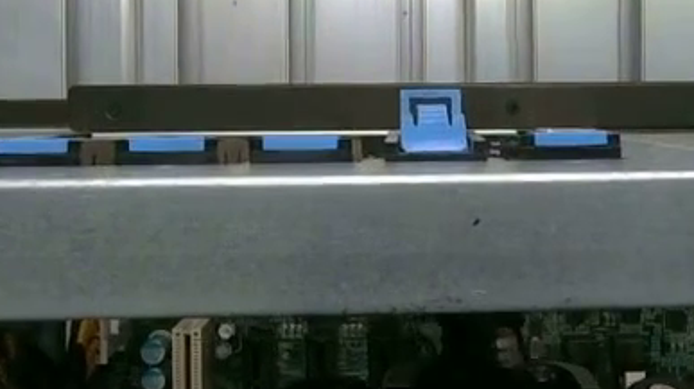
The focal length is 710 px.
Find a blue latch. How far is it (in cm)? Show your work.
Location: (431, 110)
Endpoints: (400, 121), (465, 121)
Size in the image = 465 − 400 = 65 px
Real size ≈ 1.1 cm
Depth = focal length × real size ÷ size in the image = 710 × 1.1 ÷ 65 = 12.0 cm
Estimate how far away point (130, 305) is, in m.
0.08
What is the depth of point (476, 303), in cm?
8.5
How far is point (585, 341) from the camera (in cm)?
23.6
